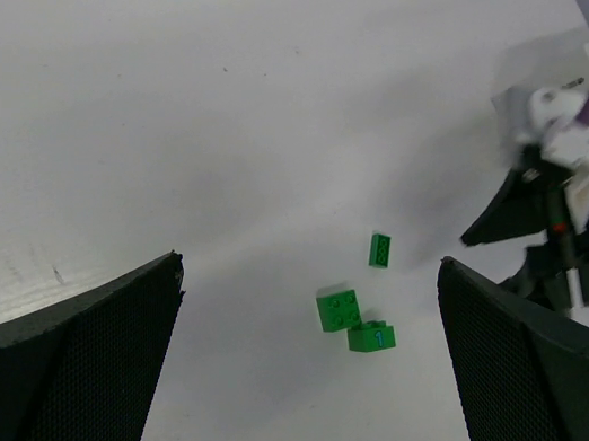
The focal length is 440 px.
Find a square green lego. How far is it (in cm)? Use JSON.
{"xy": [339, 309], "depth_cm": 39.2}
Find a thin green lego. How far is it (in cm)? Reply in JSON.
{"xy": [380, 241], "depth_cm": 43.6}
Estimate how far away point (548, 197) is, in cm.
26.1
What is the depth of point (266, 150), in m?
0.41
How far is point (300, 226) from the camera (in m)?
0.41
